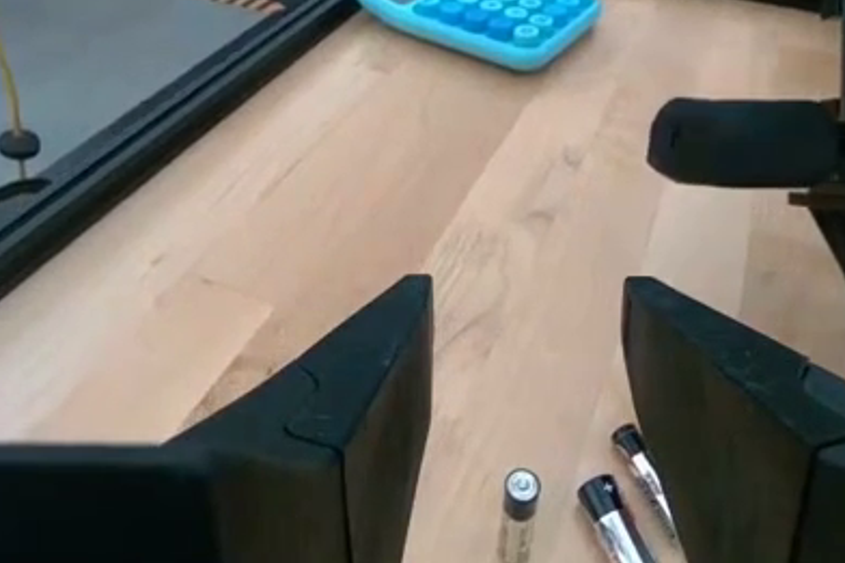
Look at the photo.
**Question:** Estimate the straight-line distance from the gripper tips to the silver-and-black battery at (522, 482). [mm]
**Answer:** 111

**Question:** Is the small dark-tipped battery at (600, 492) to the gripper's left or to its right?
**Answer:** right

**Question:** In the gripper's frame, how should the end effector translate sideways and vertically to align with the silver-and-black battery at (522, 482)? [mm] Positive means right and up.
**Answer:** 4, -92

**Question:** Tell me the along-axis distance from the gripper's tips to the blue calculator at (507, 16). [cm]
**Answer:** 38.3

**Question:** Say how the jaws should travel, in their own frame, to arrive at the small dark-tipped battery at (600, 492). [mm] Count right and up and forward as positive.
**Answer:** 32, -118, 86

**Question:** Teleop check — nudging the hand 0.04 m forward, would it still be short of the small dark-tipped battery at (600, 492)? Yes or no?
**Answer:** yes

